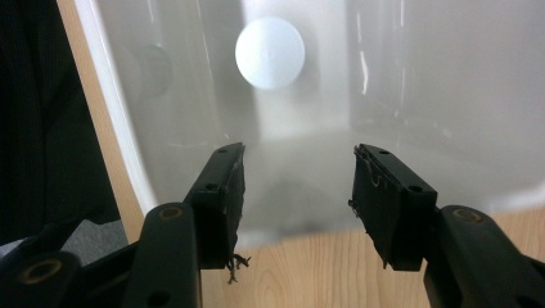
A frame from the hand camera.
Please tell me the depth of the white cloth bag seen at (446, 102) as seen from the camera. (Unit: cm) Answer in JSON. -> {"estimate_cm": null}
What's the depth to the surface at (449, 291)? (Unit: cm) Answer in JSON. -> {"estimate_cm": 6.3}
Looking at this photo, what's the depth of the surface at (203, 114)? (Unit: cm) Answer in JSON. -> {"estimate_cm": 22.2}
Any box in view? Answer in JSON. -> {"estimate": true}
